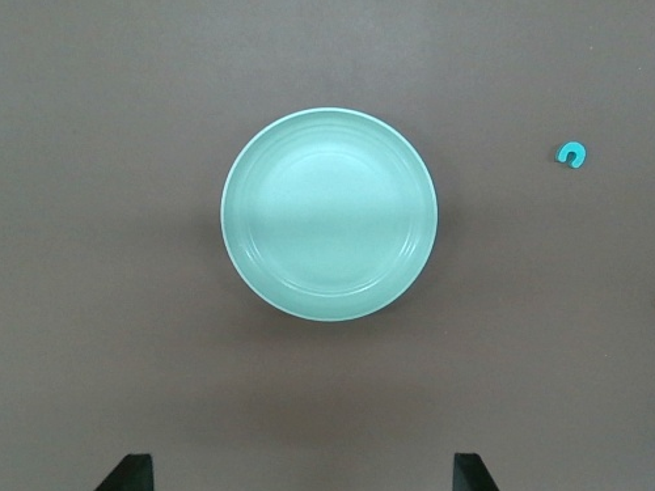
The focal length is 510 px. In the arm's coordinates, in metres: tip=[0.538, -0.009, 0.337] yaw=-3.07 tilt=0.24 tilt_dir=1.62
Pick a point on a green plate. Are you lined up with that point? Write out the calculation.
Green plate: pixel (330, 204)
Where the gripper would land: (326, 224)
Offset right in the picture ≈ 0.004 m
Offset up in the picture ≈ 0.019 m
Picture right, in the arm's axes = (cos(yaw), sin(yaw)) = (cos(-3.07), sin(-3.07)) = (-0.997, -0.072)
Picture up, in the arm's axes = (-sin(yaw), cos(yaw)) = (0.072, -0.997)
Move = offset right * picture right + offset up * picture up = 0.004 * (-0.997, -0.072) + 0.019 * (0.072, -0.997) = (-0.003, -0.019) m
Target = tip + move = (0.538, -0.009) + (-0.003, -0.019) = (0.535, -0.028) m
Distance to move = sqrt((-0.003)^2 + (-0.019)^2) = 0.019 m
Lined up (within 0.02 m)? 0.019 < 0.02, so yes
